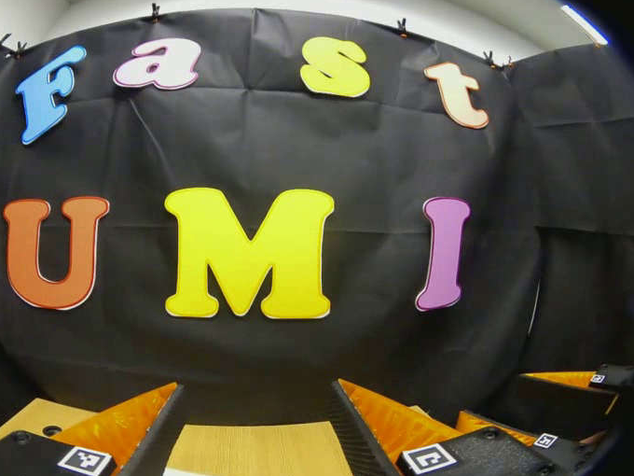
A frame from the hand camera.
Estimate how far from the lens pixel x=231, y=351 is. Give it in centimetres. approx. 55.9 cm
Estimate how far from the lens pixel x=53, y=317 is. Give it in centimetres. approx. 44.5 cm
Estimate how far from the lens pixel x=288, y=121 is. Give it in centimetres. approx. 61.6 cm
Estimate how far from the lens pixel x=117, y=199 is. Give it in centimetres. approx. 51.3 cm
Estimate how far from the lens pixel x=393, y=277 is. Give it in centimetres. approx. 66.1 cm
